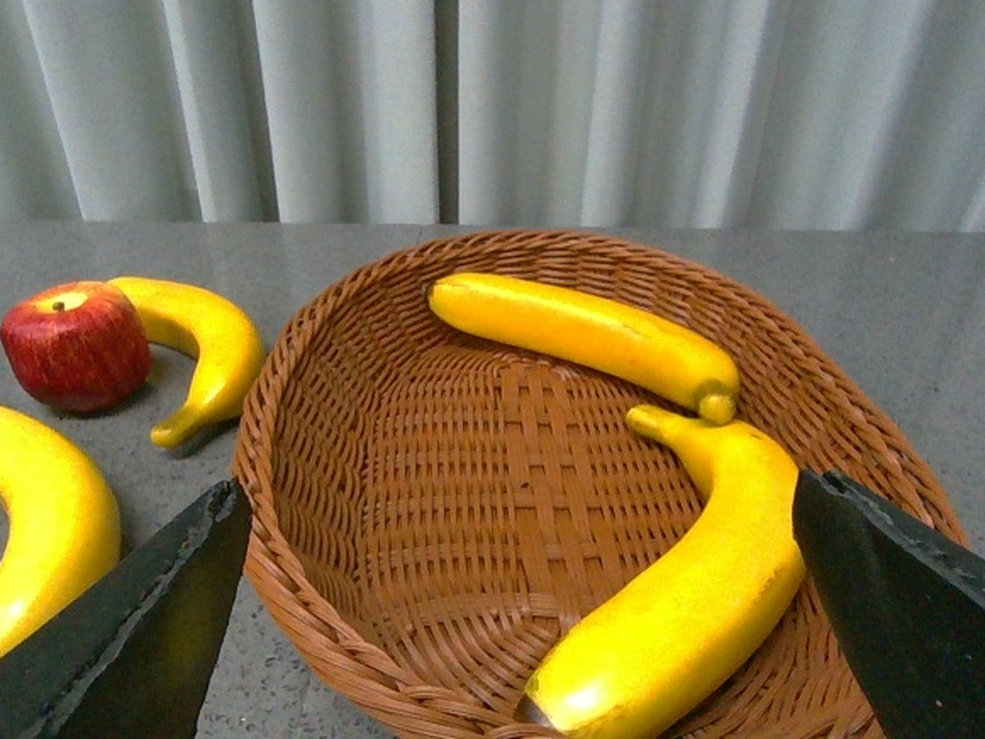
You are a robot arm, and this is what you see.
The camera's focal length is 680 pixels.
A laser rangefinder at the camera fires one pulse that strikes both the red apple and the yellow banana located at (x=655, y=650). Does the reflection off the red apple come back later?
=> yes
To bring the yellow banana located at (x=655, y=650) to the middle of the view, should the viewport pan left or right?
=> right
From the viewpoint of someone looking back toward the camera, is the red apple left of the yellow banana located at (x=655, y=650)?
=> no
Should the camera pan left to bring the red apple to the centre of the shot?
=> yes
Suppose you skip the yellow banana located at (x=655, y=650) except when it is nearer the camera than the red apple. Do you skip the yellow banana located at (x=655, y=650)?
=> no
Viewed upside down, would the red apple look lower in the photo than the yellow banana located at (x=655, y=650)?
=> yes
